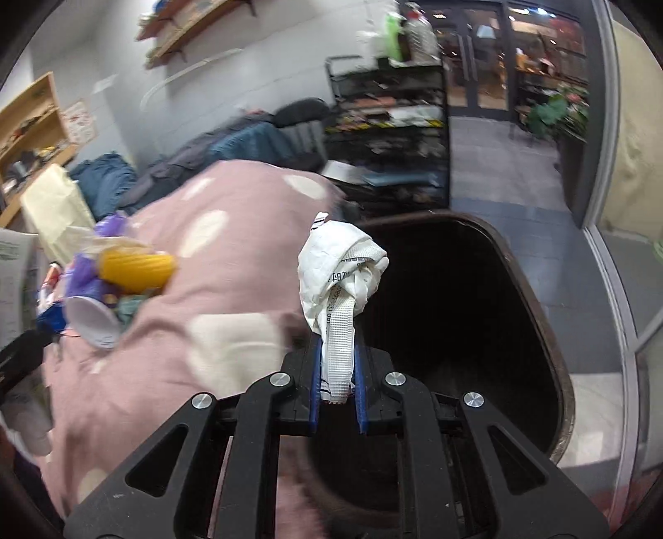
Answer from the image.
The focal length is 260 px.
what depth is the surface at (387, 200) at
In cm, please. A rough figure will do. Just the number.
=> 71
Of the surface at (285, 444) and the surface at (246, 146), which sits deeper in the scene?
=> surface at (246, 146)
Need depth of the surface at (400, 396) from the camera. In cm, please. A rough figure will do. Just the number.
=> 7
From the camera's point of view, which is nearer: the surface at (277, 266) or the surface at (240, 307)?
=> surface at (240, 307)
Estimate how far the surface at (246, 146) lies from the surface at (293, 83) in the physical scene. In cm, please. A rough figure will do. Just the number.
=> 48
